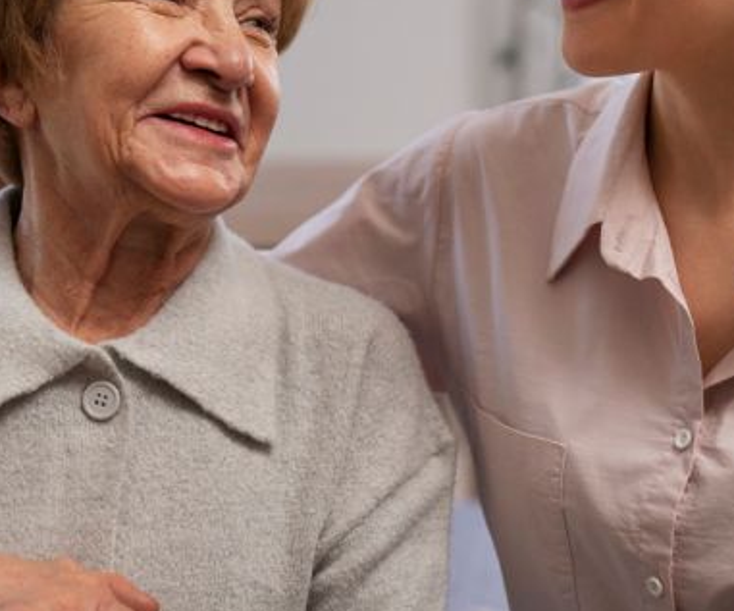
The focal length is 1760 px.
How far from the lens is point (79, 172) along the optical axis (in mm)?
1400

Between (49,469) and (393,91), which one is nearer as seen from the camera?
(49,469)

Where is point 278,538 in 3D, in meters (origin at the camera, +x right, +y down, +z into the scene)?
(-0.07, 0.18, 1.36)

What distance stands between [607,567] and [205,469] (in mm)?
344

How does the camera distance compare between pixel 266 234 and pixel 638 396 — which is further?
pixel 266 234

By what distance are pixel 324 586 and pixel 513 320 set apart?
0.29 metres

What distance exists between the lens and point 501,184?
1565 millimetres

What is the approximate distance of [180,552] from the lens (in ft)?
4.41

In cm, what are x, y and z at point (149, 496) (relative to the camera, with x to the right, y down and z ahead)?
(-16, 14, 135)

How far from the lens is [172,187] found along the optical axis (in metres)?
1.34

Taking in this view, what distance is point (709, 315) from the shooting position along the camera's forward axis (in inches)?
57.0

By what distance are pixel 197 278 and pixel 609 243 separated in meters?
0.34

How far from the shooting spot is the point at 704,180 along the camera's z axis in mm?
1483

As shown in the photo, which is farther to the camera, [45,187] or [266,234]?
[266,234]

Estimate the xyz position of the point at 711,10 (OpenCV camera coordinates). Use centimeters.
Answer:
(27, -23, 135)

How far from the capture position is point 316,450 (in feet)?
4.57

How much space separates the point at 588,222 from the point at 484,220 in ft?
0.43

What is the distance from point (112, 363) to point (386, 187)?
0.39 metres

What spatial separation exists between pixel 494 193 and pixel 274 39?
0.81ft

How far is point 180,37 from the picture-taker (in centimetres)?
135

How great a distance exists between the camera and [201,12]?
1379 millimetres
